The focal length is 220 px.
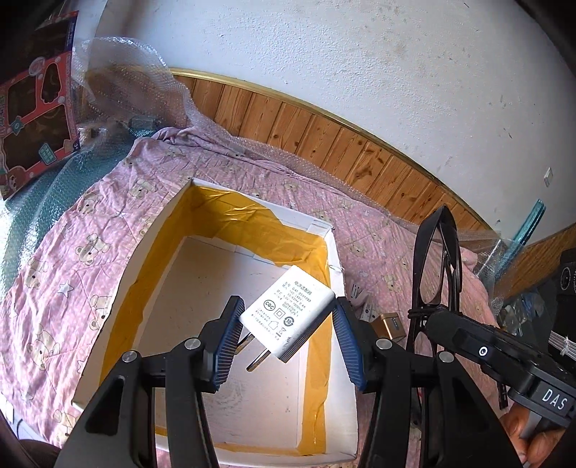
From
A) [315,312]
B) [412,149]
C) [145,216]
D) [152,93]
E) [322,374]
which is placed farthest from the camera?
[412,149]

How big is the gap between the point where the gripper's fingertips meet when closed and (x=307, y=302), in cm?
3.0

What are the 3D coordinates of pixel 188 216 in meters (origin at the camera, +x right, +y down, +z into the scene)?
(-0.158, -0.044, 0.325)

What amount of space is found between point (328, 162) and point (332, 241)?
0.435m

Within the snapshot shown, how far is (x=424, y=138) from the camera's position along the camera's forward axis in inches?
21.90

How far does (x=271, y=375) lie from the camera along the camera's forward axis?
259 mm

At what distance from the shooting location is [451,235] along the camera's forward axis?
0.357 feet

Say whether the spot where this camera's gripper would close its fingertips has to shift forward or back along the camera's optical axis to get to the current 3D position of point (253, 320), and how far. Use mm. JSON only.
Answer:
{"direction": "back", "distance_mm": 30}

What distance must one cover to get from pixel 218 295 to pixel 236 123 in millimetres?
522

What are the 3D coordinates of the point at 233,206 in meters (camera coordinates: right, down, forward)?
(-0.080, -0.055, 0.315)

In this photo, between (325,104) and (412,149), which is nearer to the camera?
(325,104)

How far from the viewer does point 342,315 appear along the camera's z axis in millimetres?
99

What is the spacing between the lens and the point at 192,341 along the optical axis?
76 millimetres

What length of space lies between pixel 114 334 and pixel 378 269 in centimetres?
54.0

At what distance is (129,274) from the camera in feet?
0.573

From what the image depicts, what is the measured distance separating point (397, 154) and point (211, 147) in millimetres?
587

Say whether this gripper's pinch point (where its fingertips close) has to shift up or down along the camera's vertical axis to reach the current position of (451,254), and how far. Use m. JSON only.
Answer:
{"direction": "up", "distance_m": 0.028}

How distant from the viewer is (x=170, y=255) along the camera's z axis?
0.983ft

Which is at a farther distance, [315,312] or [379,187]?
[379,187]

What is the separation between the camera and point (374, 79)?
0.464m

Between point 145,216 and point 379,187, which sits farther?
point 379,187

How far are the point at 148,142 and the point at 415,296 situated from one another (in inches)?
25.89

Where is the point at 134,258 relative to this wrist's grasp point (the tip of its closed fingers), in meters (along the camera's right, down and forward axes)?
(-0.152, -0.020, 0.051)

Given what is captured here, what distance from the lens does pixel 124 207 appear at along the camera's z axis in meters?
0.347

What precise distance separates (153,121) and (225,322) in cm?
70.9

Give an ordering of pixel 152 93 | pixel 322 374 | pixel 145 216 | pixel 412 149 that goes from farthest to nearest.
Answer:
pixel 412 149 > pixel 152 93 > pixel 145 216 > pixel 322 374

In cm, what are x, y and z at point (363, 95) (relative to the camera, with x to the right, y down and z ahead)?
(21.7, -42.5, 50.5)
